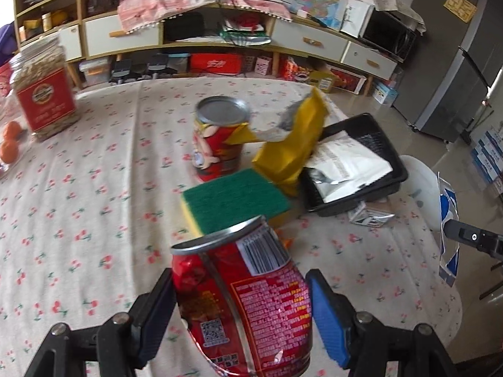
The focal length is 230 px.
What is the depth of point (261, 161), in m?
0.21
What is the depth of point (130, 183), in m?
0.22
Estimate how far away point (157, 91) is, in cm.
33.0
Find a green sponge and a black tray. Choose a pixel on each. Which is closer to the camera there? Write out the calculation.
Green sponge: at (214, 205), depth ≈ 19.6 cm
Black tray: at (362, 127), depth ≈ 24.0 cm
Depths: 19.6 < 24.0
Closer to the camera: green sponge
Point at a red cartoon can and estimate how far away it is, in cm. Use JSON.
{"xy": [243, 300], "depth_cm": 8.9}
